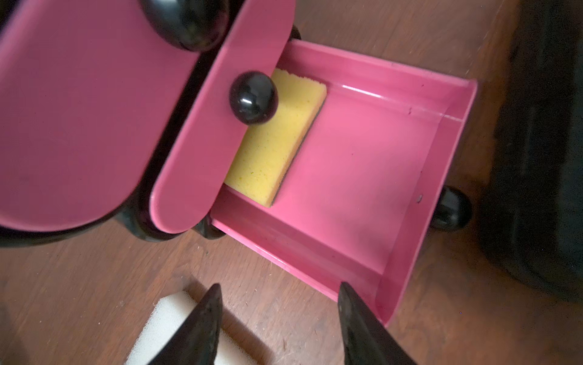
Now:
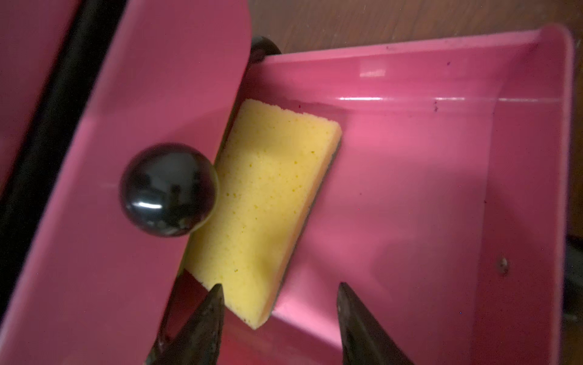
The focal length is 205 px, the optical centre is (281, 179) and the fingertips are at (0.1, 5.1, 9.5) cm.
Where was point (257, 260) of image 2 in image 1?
[267, 166]
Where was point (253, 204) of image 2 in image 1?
[266, 132]
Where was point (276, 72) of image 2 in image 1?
[297, 51]
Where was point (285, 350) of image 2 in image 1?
[274, 233]
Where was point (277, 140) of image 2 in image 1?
[285, 91]
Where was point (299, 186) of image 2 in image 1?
[298, 122]
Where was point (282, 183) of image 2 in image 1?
[287, 119]
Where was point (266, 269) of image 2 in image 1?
[273, 172]
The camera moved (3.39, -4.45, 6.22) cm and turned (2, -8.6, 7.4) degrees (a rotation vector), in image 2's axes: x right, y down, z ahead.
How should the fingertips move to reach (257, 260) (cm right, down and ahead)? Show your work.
Match in image 1: (267, 166)
Lens distortion: small, but non-square pixels can throw off triangulation
Estimated depth ≈ 11.9 cm
Right of the camera ≈ -1.4 cm
Down from the camera ≈ 4.4 cm
From the fingertips = (right, down, depth) - fingertips = (-1.4, 4.4, 11.9) - (0.1, 5.1, 9.5) = (-1.5, -0.7, 2.4) cm
Between the fingers? no
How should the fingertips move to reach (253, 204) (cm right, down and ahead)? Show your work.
Match in image 1: (266, 132)
Lens distortion: small, but non-square pixels can throw off triangulation
Estimated depth ≈ 12.6 cm
Right of the camera = (x - centre x) × depth / focal length = (253 - 281) × 12.6 / 205 = -1.7 cm
Down from the camera = (y - centre y) × depth / focal length = (204 - 179) × 12.6 / 205 = 1.5 cm
From the fingertips = (right, down, depth) - fingertips = (-1.7, 1.5, 12.6) - (0.1, 5.1, 9.5) = (-1.8, -3.6, 3.1) cm
Between the fingers? no
